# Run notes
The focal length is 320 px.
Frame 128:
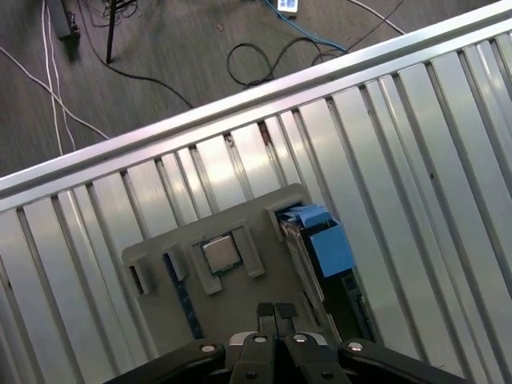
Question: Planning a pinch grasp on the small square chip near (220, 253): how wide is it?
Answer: Approximately 33 mm.

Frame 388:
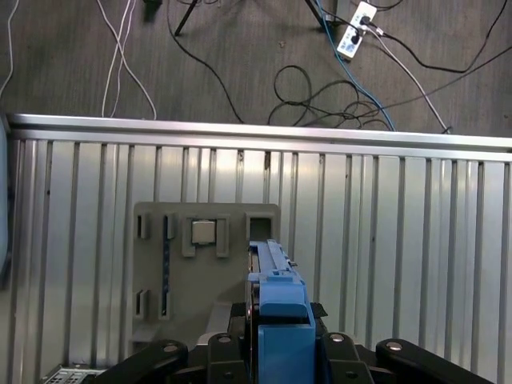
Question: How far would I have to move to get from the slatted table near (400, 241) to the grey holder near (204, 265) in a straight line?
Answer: Approximately 289 mm.

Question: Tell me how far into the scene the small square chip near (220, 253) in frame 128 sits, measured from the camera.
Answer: Approximately 326 mm.

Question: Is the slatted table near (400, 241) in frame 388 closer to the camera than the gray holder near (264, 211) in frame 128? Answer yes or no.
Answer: No.

